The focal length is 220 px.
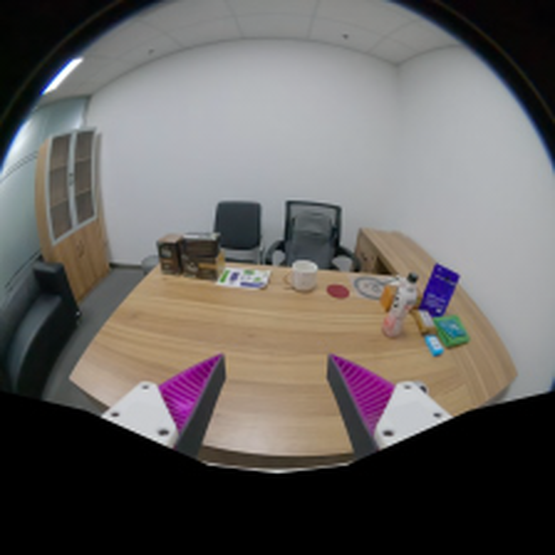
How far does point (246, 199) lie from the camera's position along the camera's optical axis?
1855 millimetres

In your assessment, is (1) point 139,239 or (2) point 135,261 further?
(2) point 135,261

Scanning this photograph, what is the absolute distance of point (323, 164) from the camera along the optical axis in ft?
5.50

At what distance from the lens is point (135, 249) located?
6.901 ft

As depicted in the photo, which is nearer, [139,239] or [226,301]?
[226,301]

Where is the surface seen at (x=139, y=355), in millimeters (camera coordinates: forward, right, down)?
(467, -371, 212)

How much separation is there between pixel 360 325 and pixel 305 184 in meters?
1.49

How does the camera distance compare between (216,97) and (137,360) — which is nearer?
(137,360)

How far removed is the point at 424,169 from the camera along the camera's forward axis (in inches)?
48.27

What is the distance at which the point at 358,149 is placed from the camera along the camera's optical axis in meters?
1.58

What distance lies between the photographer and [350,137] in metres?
1.53

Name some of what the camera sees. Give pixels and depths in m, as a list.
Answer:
- table [224, 335]: 0.576 m
- cup [303, 276]: 0.738 m

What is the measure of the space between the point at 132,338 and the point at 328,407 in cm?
56.0

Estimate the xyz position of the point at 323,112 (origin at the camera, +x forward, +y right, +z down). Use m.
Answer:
(1.432, 0.391, -1.412)

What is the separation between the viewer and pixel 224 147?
1.61 m

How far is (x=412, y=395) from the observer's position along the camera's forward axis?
0.08m

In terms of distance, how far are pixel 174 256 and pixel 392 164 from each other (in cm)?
194.3

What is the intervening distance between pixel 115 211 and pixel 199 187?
3.777 feet
